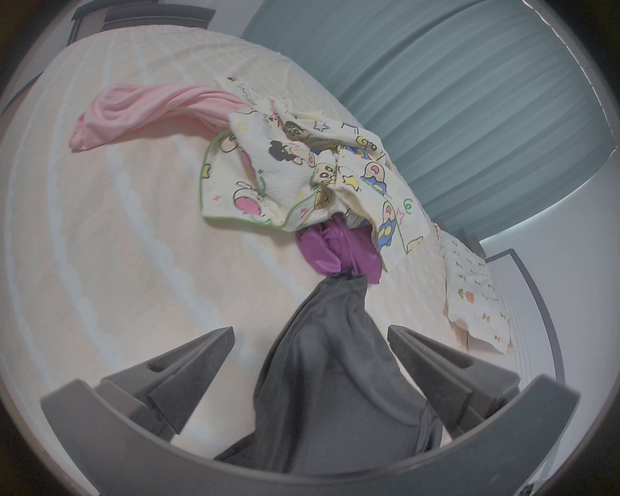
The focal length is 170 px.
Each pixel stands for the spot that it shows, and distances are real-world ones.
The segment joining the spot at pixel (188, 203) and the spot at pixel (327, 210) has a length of 13.6 centimetres.
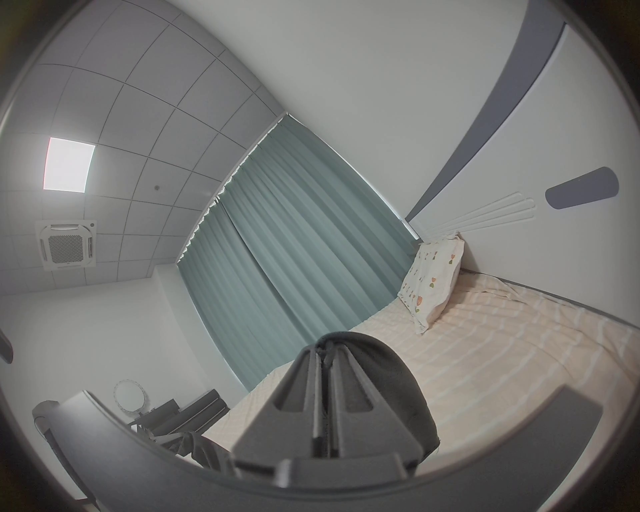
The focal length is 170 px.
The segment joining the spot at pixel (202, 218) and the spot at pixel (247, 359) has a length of 238.1 centimetres.
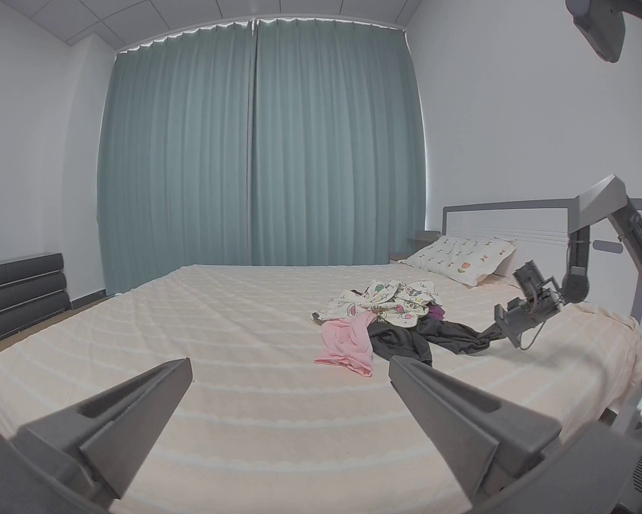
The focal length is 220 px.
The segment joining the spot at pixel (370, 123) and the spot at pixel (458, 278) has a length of 153.2 centimetres.
